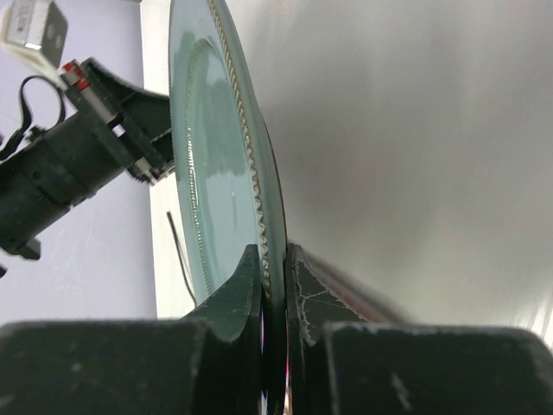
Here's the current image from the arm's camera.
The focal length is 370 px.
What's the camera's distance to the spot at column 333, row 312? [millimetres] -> The spot at column 333, row 312 lies at roughly 81 millimetres from the camera.
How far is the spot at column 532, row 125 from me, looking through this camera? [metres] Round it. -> Seen from the camera, the spot at column 532, row 125 lies at a depth of 0.13 metres.
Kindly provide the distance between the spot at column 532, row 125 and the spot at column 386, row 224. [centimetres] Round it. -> Between the spot at column 532, row 125 and the spot at column 386, row 224, the distance is 8 centimetres.
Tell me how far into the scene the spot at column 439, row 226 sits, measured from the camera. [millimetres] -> The camera sees the spot at column 439, row 226 at a depth of 163 millimetres.
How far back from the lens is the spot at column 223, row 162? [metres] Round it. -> The z-distance from the camera to the spot at column 223, row 162 is 0.21 metres.
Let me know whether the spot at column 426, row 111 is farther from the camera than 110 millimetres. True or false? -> True
